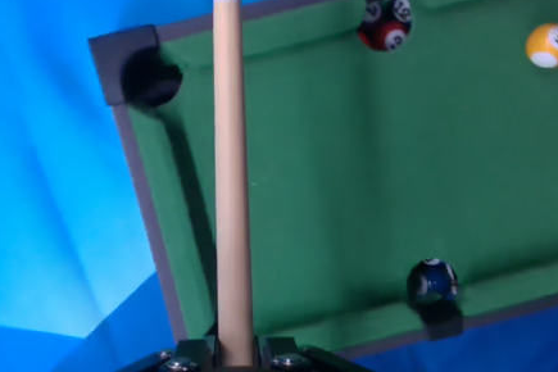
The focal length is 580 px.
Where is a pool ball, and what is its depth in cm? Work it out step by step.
Position in the image: (548, 46)
Opposite edges: (549, 23), (549, 67)
Apparent span = 67 - 23 = 44 px
Real span: about 2.5 cm
Depth = focal length * real span / apparent span = 580 * 2.5 / 44 = 33.0 cm
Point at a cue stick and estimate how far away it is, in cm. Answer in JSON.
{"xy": [235, 309], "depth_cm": 16.6}
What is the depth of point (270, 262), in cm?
38.1
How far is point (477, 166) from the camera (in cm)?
37.8
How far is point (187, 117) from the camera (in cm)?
36.1
